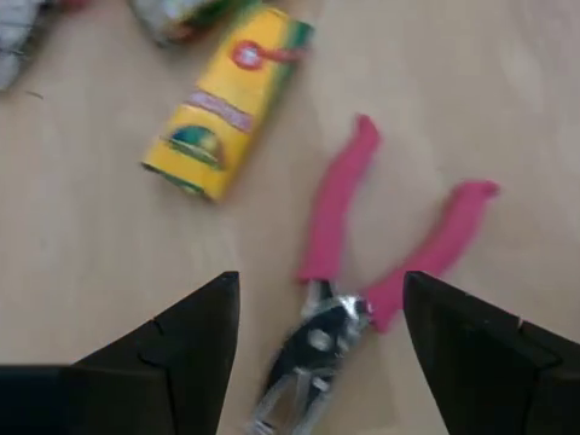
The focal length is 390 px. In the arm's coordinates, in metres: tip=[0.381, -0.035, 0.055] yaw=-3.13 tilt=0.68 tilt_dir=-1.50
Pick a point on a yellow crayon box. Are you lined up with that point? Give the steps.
Yellow crayon box: pixel (224, 106)
Spot straight below the gripper: (318, 304)
Error right in the image ≈ -0.038 m
Error up in the image ≈ 0.081 m
Image right, in the arm's axes = (cos(yaw), sin(yaw)) = (cos(-3.13), sin(-3.13)) = (-1.000, -0.012)
Image up, in the arm's axes = (-sin(yaw), cos(yaw)) = (0.012, -1.000)
Move = error right × image right + error up × image up = -0.038 × (-1.000, -0.012) + 0.081 × (0.012, -1.000) = (0.039, -0.081) m
New position = tip + move = (0.381, -0.035) + (0.039, -0.081) = (0.420, -0.116) m
Distance to move = √(0.039² + (-0.081)²) = 0.090 m
Lined up (within 0.02 m)? 0.090 ≥ 0.02, so no
